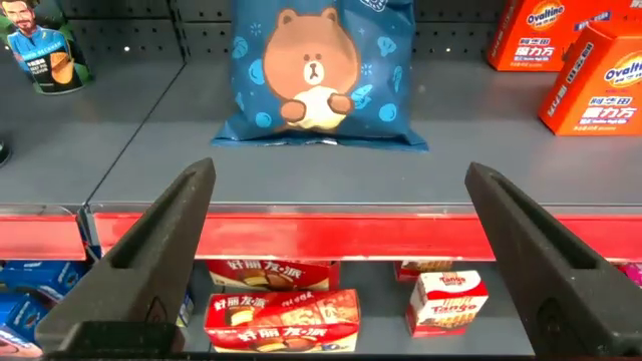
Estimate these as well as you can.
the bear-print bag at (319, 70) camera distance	0.282 meters.
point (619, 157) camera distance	0.316 meters.
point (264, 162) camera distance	0.307 meters.
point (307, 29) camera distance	0.270 meters.
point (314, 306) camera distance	0.513 meters.
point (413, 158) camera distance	0.313 meters.
